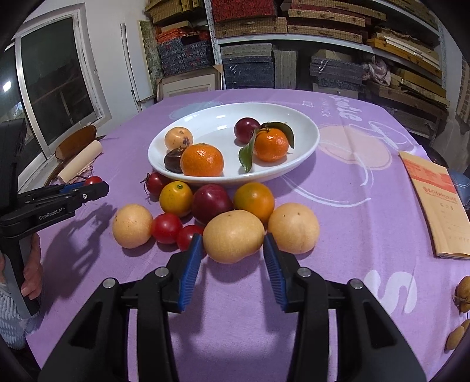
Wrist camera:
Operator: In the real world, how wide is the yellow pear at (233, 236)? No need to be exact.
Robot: 4 centimeters
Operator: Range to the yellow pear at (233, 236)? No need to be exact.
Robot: 12 centimeters
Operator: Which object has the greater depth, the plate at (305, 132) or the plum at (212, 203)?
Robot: the plate
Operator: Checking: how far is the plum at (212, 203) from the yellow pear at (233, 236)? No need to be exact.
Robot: 5 centimeters
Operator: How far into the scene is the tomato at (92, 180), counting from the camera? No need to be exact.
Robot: 16 centimeters
